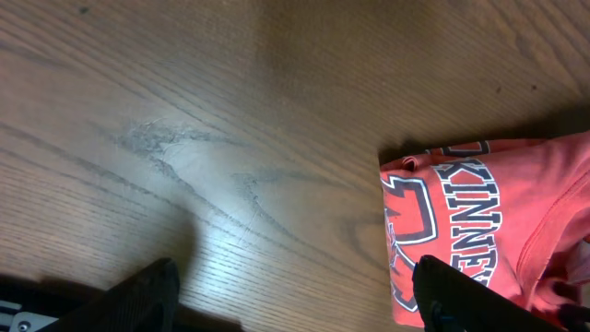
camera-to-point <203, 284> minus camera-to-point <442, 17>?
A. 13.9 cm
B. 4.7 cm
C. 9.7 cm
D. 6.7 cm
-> B
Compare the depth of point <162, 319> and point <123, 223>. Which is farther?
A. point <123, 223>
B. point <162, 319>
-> A
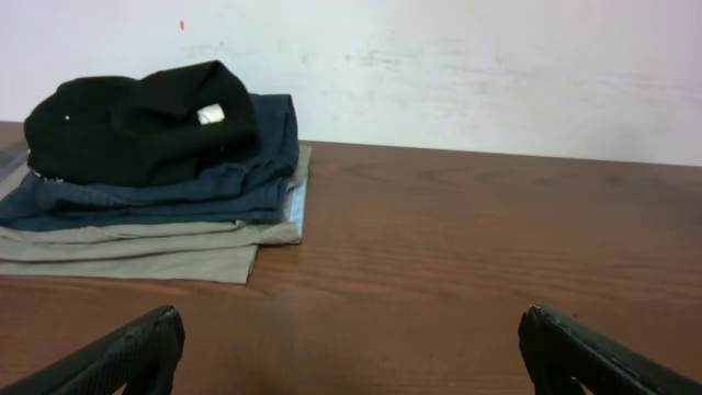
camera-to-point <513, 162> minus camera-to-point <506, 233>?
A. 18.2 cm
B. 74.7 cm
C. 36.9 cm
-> A
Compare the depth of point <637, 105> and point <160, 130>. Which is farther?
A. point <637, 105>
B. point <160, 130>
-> A
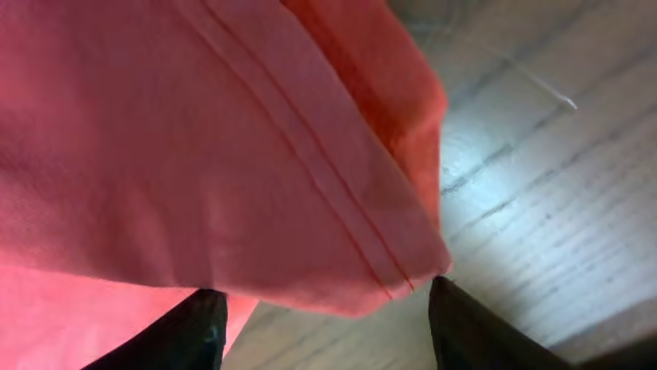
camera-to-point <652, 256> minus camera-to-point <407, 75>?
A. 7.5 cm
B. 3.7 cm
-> B
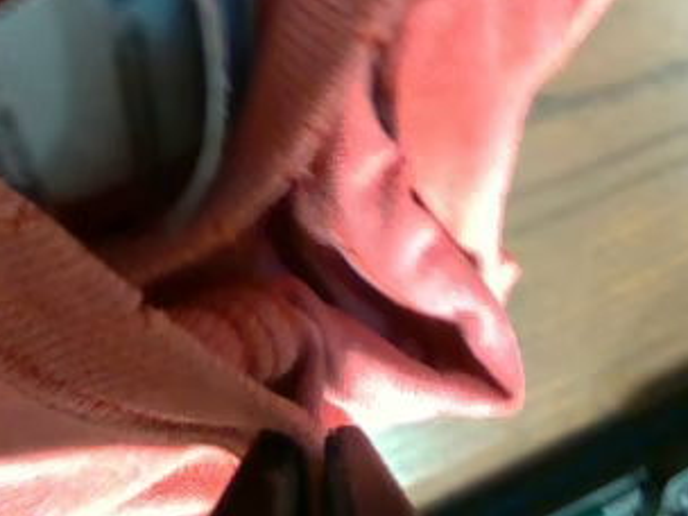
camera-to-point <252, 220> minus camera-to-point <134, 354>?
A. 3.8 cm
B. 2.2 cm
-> B
